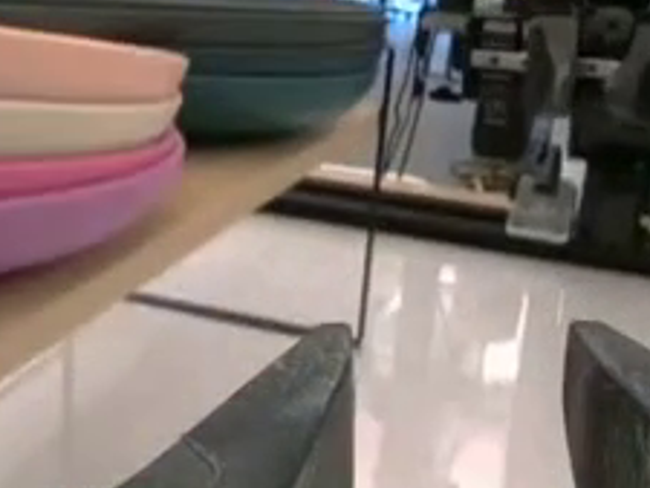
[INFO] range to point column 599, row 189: 729 millimeters
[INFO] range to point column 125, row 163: 248 millimeters
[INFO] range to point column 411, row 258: 718 millimeters
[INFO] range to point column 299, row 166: 408 millimeters
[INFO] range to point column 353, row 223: 785 millimeters
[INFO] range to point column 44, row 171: 225 millimeters
